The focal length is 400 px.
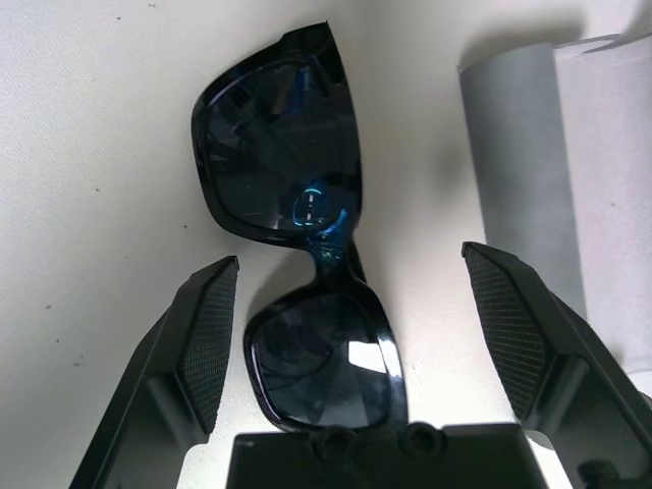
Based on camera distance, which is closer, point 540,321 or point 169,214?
point 540,321

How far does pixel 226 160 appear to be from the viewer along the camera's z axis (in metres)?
0.137

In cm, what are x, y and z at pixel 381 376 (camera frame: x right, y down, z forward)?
(2.2, 4.8, 14.5)

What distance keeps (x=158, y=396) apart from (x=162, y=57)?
0.364ft

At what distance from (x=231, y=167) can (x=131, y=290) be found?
56 millimetres

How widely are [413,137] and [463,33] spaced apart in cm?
4.6

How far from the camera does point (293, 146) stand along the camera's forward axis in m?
0.133

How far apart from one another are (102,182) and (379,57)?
110 mm

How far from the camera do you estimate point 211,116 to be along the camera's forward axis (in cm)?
13.5

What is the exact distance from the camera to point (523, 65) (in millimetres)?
141

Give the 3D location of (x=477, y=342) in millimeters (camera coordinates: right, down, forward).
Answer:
(68, 43, 174)

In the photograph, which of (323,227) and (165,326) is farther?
(323,227)

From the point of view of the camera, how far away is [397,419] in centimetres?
14.9

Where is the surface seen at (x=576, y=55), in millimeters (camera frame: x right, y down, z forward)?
(109, -81, 170)

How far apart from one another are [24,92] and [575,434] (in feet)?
0.572

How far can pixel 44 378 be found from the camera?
0.137 meters

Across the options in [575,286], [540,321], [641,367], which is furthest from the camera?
[641,367]

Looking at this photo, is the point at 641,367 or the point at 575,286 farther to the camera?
the point at 641,367

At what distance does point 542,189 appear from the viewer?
0.146 meters

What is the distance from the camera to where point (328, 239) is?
139 millimetres

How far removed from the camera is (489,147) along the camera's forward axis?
162mm

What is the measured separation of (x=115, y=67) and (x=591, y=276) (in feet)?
0.695

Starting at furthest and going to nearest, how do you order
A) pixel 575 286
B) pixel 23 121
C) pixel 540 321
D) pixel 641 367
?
pixel 641 367 > pixel 575 286 > pixel 23 121 > pixel 540 321
